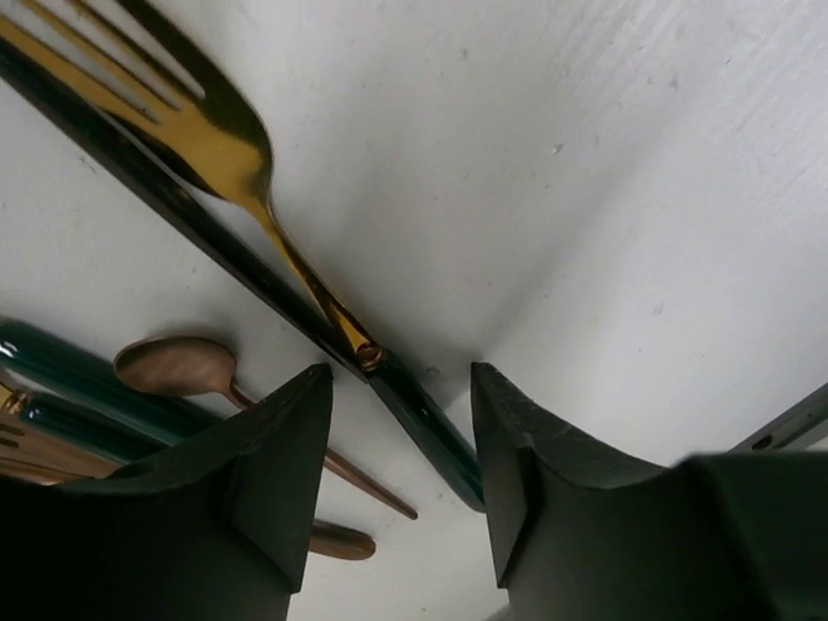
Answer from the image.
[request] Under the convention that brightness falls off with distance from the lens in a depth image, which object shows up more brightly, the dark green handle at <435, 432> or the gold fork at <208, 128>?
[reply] the gold fork
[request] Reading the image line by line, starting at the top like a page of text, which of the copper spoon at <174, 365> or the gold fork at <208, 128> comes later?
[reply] the copper spoon
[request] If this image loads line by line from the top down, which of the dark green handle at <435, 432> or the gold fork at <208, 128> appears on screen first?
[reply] the gold fork
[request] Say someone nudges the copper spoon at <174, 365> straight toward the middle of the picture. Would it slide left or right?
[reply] right
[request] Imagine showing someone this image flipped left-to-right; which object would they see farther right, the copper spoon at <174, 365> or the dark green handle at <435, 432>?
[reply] the copper spoon
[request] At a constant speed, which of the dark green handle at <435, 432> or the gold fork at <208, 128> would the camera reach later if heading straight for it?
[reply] the dark green handle
